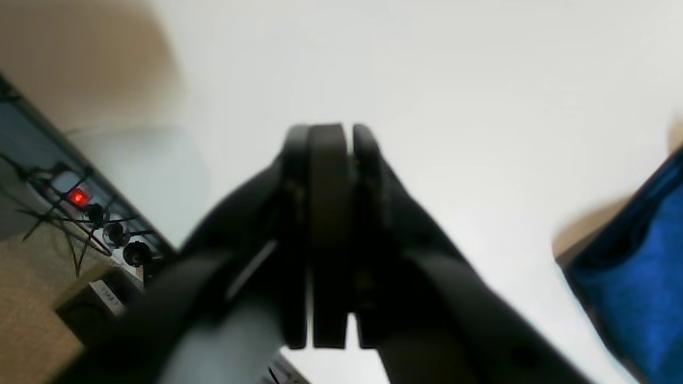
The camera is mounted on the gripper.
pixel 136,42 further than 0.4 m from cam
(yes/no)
no
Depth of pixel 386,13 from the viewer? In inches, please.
Close to 7.3 in.
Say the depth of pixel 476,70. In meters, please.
0.192 m from the camera.
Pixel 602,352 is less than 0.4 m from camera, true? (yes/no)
yes
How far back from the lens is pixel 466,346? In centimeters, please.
It's roughly 6.6 cm from the lens.
